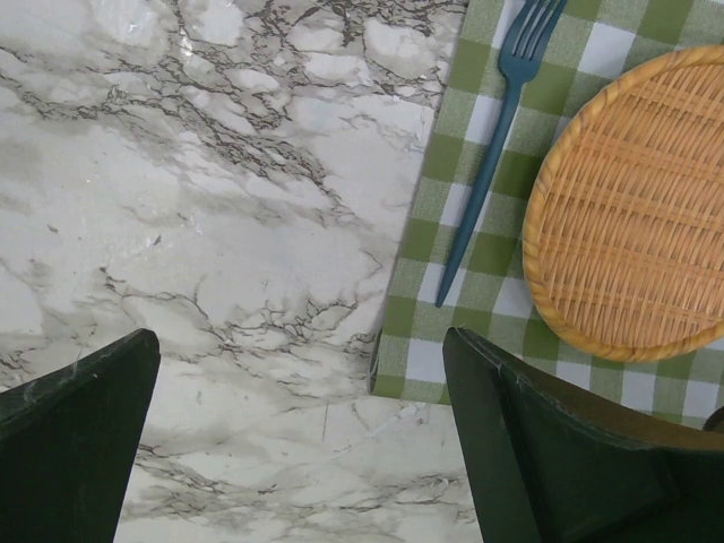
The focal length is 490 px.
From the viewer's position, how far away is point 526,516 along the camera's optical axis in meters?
0.094

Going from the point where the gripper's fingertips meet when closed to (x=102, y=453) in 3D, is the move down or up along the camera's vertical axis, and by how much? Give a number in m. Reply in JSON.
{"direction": "down", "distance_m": 0.020}

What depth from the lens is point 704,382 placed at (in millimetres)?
349

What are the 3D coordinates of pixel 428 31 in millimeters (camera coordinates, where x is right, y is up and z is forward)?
(33, 123, 253)

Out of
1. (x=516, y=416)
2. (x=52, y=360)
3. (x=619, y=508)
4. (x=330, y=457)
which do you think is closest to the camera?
(x=619, y=508)

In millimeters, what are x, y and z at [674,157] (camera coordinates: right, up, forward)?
(174, 64, 286)

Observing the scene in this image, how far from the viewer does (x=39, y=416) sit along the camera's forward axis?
81 millimetres

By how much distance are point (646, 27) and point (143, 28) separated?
10.19 inches

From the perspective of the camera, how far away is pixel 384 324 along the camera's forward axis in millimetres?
296

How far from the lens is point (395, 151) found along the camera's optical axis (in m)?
0.270

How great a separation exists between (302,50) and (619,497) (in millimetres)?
237

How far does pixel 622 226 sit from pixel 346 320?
0.171 meters

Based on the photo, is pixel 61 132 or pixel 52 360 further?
pixel 52 360

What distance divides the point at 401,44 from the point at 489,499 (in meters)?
0.219

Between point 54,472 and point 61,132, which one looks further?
point 61,132

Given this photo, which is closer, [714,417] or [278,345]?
[278,345]

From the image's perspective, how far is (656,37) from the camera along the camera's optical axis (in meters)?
0.272

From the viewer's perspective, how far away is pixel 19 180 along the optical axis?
0.242m

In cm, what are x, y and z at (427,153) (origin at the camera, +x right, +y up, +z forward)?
(3.5, 6.5, 27.2)

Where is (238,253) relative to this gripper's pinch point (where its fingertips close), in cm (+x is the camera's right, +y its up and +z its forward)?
(-5.3, 3.0, 12.7)

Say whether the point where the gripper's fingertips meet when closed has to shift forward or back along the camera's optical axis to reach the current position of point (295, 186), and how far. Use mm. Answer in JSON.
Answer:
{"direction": "forward", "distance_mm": 120}

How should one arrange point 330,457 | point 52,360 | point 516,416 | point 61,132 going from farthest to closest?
1. point 330,457
2. point 52,360
3. point 61,132
4. point 516,416

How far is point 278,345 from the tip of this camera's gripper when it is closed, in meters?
0.156

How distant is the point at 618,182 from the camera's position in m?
0.285

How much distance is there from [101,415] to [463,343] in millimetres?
91

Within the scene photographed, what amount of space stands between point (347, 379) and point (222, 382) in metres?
0.079

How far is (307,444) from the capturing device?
326mm
